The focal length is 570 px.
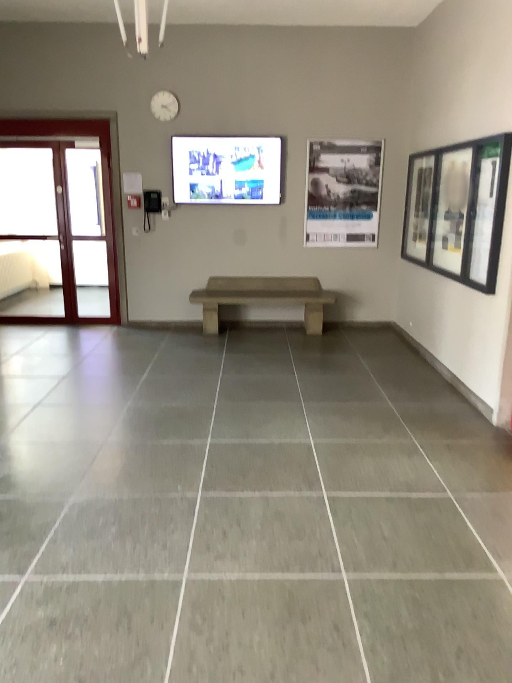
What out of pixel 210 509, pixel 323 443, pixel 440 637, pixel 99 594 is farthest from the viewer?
pixel 323 443

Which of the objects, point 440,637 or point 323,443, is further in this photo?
point 323,443

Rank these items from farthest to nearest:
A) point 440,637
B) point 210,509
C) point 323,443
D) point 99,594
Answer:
point 323,443
point 210,509
point 99,594
point 440,637

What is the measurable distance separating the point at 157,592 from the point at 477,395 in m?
3.02

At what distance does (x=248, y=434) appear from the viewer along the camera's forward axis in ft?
12.6

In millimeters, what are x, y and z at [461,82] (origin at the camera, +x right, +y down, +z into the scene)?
(1684, -2049, 4613)

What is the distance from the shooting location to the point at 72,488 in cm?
313

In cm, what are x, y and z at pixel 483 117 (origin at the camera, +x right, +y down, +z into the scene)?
(172, -164, 428)

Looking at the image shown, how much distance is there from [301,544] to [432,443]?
1447mm

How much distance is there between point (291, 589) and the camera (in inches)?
92.4

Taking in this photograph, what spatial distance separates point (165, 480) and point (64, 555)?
2.50 feet

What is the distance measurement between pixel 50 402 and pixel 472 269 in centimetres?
349

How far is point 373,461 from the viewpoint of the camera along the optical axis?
11.3 feet

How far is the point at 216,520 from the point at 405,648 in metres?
1.10

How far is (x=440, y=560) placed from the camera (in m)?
2.54

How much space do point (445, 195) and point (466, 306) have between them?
1.04 m

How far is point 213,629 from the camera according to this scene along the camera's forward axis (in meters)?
2.13

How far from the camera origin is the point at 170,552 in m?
2.59

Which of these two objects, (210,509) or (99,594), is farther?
(210,509)

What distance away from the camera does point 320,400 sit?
4.45 m

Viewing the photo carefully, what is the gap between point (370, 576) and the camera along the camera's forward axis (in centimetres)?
243

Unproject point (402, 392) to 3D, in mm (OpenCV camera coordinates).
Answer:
(1209, 476, 4625)

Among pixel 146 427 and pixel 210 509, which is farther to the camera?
pixel 146 427
